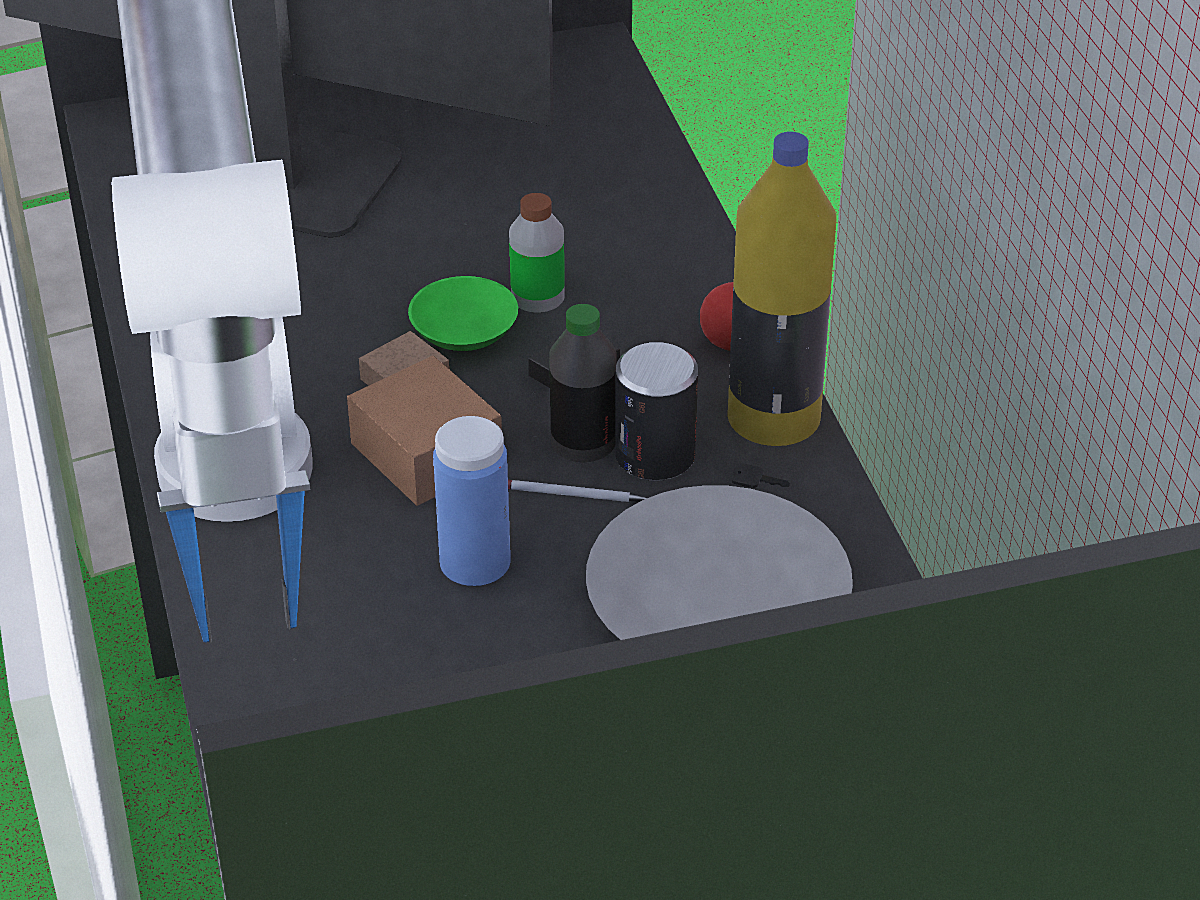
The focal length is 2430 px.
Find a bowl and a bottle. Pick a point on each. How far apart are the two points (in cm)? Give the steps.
Bowl: at (463, 312), depth ~ 240.4 cm
Bottle: at (582, 388), depth ~ 218.5 cm
Offset across the image ~ 14.4 cm
Depth offset = 240.4 - 218.5 = 21.9 cm
Straight-line distance = sqrt(offset across the image**2 + depth offset**2) = sqrt(14.4**2 + 21.9**2) = 26.2 cm
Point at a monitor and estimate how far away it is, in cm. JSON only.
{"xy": [365, 53], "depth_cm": 243.5}
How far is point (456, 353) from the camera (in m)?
2.36
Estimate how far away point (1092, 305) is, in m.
2.40
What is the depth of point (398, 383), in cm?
223.7
